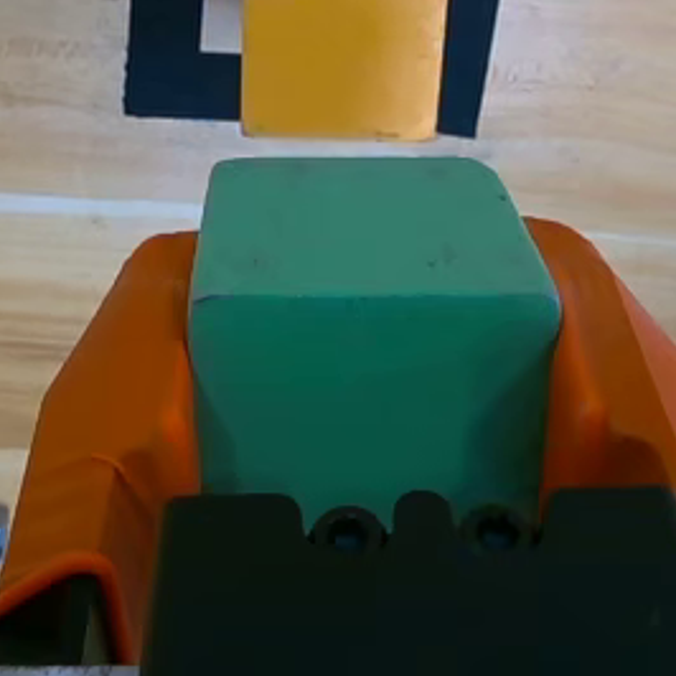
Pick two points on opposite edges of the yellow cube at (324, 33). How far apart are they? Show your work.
True size ≈ 3.9 cm
Edge pixels: (245, 31), (443, 37)
Size in pixels = √((443 − 245)² + (37 − 31)²) = 198 px
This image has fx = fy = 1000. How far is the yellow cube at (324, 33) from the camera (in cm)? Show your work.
Depth = focal length × true size ÷ size in pixels = 1000 × 3.9 ÷ 198 = 19.7 cm
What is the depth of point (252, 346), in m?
0.112
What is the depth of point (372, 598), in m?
0.071
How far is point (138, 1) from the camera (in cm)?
27.5
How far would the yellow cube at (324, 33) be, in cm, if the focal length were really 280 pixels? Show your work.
Depth = focal length × true size ÷ size in pixels = 280 × 3.9 ÷ 198 = 5.5 cm
